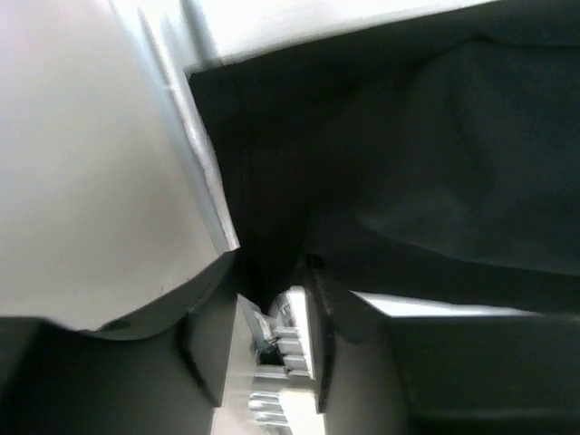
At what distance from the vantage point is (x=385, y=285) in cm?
20.1

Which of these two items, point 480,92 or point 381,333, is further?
point 480,92

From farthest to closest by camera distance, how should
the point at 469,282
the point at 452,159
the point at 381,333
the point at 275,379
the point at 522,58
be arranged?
the point at 275,379, the point at 469,282, the point at 452,159, the point at 522,58, the point at 381,333

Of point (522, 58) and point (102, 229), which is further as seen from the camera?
point (102, 229)

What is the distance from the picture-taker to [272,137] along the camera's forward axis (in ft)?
0.533

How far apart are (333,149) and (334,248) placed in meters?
0.056

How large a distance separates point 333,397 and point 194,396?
0.036 m

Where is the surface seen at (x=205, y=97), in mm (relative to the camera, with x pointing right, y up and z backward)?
(-34, 54, -156)

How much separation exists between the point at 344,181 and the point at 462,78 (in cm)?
6.3

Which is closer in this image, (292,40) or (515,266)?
(292,40)

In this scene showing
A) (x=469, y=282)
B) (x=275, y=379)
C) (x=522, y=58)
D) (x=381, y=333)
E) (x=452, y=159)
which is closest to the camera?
(x=381, y=333)

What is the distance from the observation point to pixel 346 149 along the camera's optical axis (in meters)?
0.158

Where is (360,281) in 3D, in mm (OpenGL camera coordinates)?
(43, -34, -200)

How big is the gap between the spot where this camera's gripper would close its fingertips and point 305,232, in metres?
0.039

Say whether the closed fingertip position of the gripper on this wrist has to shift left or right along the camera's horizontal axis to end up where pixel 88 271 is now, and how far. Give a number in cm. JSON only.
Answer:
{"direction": "left", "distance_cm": 8.3}

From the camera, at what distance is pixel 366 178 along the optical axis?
165mm

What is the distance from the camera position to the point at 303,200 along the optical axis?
0.581 ft

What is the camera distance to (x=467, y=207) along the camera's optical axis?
0.164 meters

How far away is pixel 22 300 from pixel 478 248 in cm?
20.1

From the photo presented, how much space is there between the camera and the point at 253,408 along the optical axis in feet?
1.228

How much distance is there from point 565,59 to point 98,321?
8.49 inches

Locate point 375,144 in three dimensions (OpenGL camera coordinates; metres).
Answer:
(0.040, 0.033, -0.154)

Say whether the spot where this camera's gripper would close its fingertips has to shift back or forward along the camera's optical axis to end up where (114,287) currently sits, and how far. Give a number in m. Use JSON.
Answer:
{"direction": "forward", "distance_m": 0.027}

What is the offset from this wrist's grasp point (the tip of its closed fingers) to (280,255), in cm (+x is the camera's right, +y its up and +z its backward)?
(0.4, 0.0, -2.6)

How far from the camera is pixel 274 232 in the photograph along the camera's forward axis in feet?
0.577

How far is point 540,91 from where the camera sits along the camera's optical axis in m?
0.129
